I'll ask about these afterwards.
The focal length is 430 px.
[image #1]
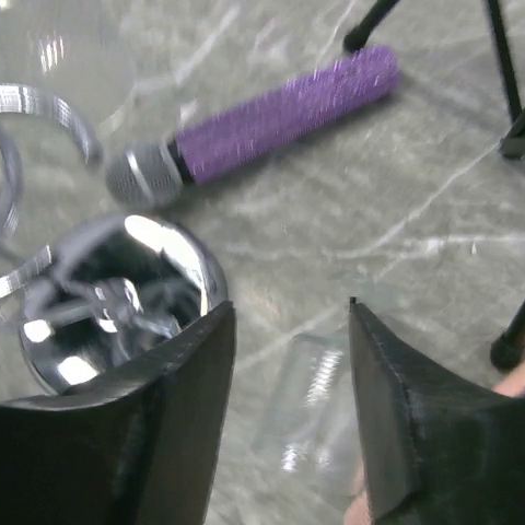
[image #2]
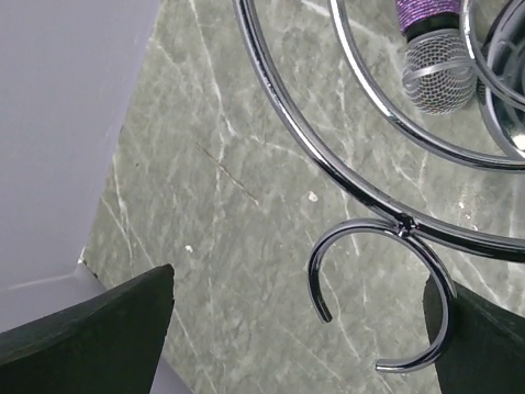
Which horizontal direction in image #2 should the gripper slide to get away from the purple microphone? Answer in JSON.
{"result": "left"}

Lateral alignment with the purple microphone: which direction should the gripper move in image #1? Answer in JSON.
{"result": "left"}

